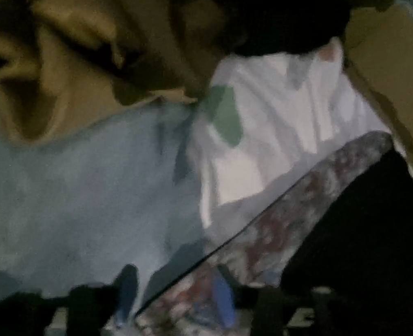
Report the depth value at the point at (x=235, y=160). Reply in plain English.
Approximately 29.2 cm.
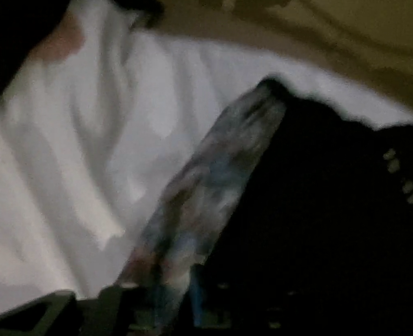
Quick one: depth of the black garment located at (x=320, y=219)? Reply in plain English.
20.6 cm, roughly.
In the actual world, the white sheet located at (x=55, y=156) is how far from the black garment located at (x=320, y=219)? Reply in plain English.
About 19.1 cm, straight-line.
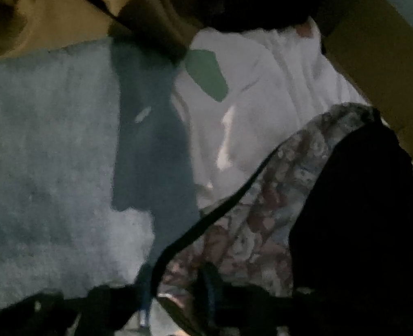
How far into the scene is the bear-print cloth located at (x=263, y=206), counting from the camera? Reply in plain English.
It's 23.3 cm away.
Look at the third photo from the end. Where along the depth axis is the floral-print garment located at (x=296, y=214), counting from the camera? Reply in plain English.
It's roughly 30.1 cm from the lens.
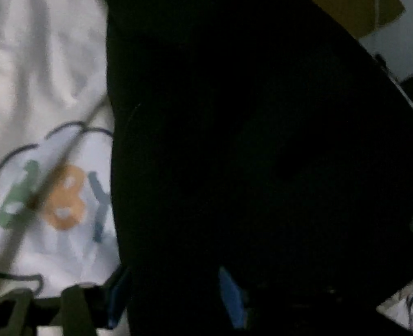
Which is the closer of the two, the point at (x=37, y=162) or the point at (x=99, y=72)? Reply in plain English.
The point at (x=37, y=162) is closest.
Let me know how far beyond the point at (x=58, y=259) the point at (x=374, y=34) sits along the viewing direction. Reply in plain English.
38.1 cm, approximately.
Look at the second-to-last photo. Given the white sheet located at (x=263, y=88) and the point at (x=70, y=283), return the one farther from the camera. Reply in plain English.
Farther: the white sheet located at (x=263, y=88)
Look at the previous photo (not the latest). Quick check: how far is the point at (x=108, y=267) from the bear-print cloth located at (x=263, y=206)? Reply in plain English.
Around 13.3 cm.
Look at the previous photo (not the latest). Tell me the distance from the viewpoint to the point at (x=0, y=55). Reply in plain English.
The depth is 11.7 cm.
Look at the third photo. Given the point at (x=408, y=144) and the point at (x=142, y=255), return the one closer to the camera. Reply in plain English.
That's the point at (x=142, y=255).
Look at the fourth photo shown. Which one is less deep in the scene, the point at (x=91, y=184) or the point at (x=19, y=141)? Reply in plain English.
That would be the point at (x=19, y=141).
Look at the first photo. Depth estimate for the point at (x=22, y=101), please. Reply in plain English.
About 14.6 cm.
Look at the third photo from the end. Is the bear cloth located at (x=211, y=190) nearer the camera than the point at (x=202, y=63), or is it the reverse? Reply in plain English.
The bear cloth located at (x=211, y=190) is the nearer one.
